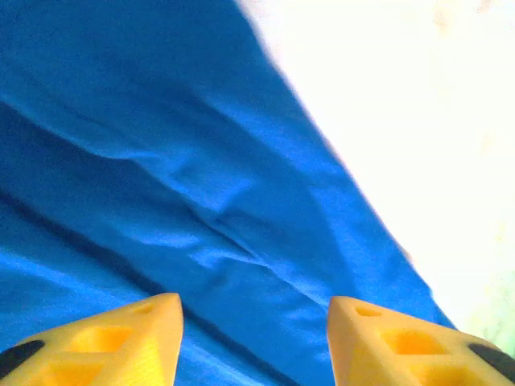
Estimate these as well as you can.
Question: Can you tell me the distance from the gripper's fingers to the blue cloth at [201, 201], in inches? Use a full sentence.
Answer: The gap between the jaw tips and the blue cloth at [201, 201] is about 2.6 in.

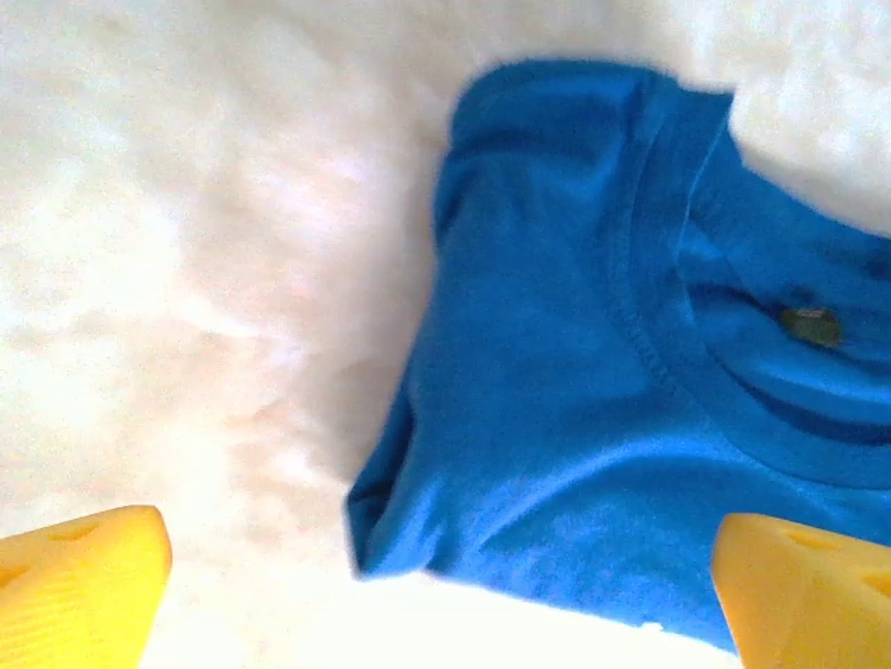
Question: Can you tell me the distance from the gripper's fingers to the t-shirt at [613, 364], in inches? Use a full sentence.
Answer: The gap between the jaw tips and the t-shirt at [613, 364] is about 3.4 in.

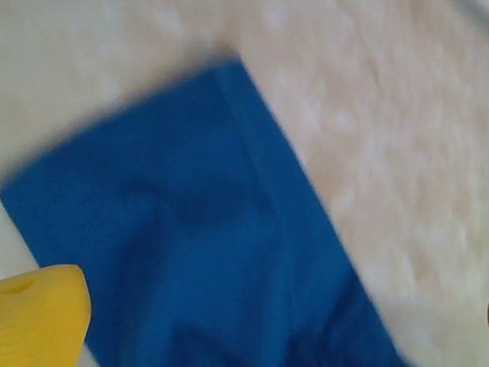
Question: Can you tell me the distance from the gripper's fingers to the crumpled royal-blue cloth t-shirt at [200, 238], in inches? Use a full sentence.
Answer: The gap between the jaw tips and the crumpled royal-blue cloth t-shirt is about 6.3 in.

